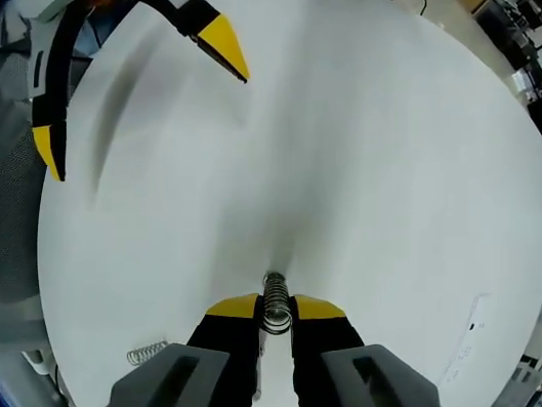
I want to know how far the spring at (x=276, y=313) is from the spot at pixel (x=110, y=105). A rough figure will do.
Around 241 millimeters.
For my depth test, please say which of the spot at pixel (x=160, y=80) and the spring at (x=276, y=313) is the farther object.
The spot at pixel (x=160, y=80).
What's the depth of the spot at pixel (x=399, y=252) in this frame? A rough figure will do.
Around 164 millimeters.
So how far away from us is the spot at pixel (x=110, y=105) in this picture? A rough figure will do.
Around 163 millimeters.
